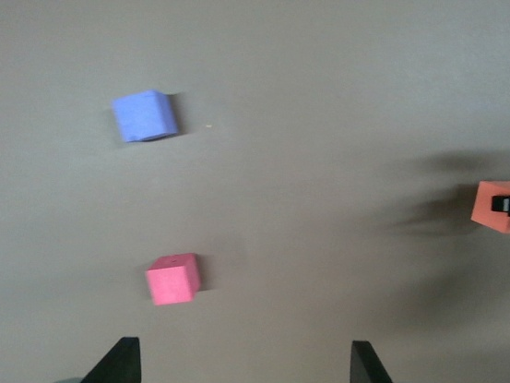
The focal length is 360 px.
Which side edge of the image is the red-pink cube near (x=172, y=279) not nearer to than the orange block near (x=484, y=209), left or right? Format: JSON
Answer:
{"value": "right"}
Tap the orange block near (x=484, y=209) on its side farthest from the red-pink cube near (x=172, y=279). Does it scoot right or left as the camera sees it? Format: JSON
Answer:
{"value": "left"}
